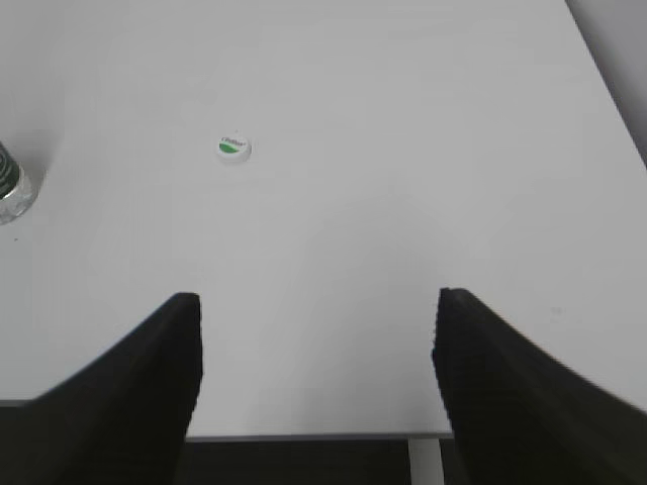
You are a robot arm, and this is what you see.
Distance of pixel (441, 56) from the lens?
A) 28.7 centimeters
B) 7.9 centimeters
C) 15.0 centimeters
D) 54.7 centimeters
D
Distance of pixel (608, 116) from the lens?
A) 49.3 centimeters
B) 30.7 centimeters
A
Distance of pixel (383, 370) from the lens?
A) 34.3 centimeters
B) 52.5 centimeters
A
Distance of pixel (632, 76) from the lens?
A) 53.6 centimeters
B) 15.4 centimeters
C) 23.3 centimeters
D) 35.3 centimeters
A
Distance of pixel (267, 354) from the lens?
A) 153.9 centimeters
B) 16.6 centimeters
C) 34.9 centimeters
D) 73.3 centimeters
C
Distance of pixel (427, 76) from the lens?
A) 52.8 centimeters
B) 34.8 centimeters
A
